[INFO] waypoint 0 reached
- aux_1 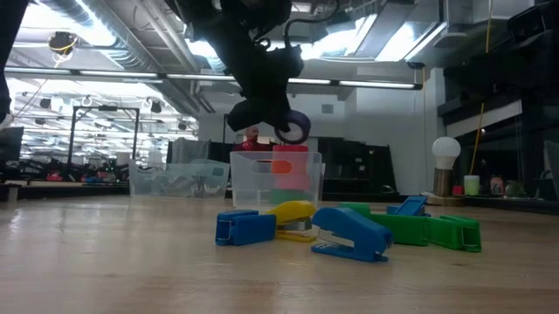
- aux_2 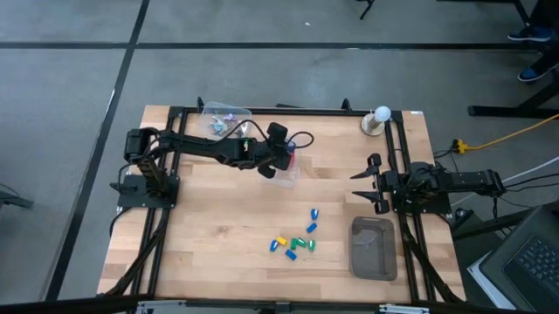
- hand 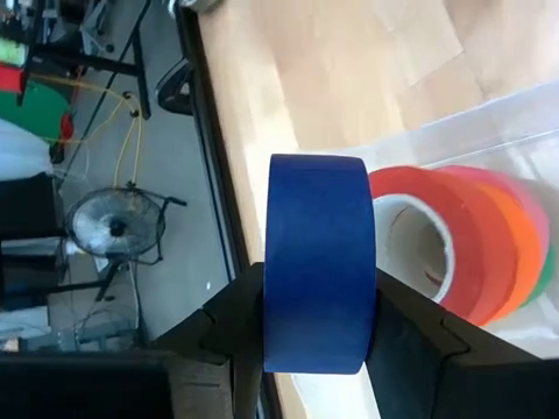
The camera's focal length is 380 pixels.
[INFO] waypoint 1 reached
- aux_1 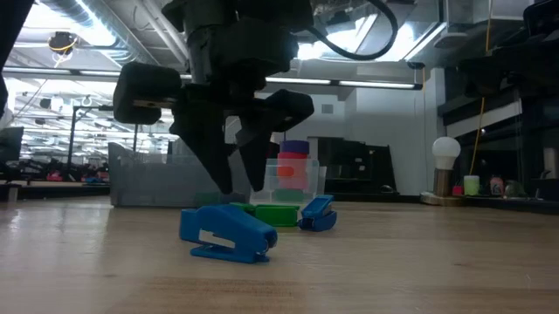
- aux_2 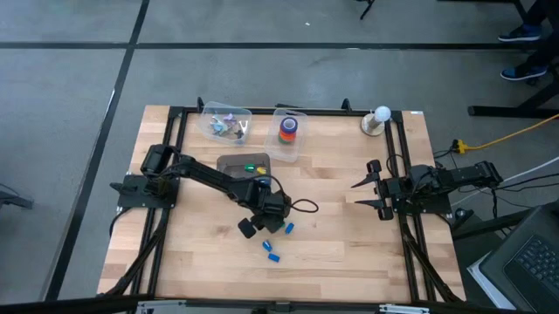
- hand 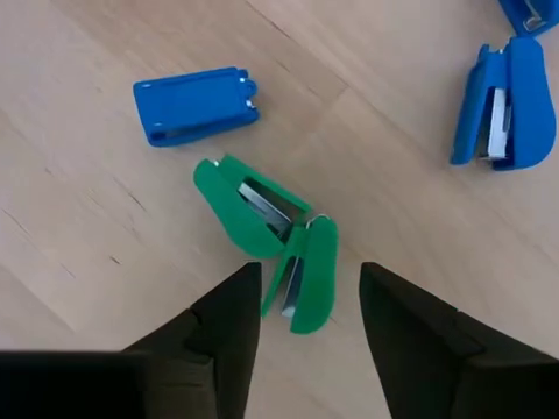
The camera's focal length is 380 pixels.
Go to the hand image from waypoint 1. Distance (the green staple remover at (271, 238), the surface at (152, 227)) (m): 0.05
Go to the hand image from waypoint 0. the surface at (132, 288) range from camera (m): 2.89
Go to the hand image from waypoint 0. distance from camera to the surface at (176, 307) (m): 2.34
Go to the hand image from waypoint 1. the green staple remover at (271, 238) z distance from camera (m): 0.12
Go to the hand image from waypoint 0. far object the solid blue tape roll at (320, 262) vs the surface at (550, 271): surface at (550, 271)
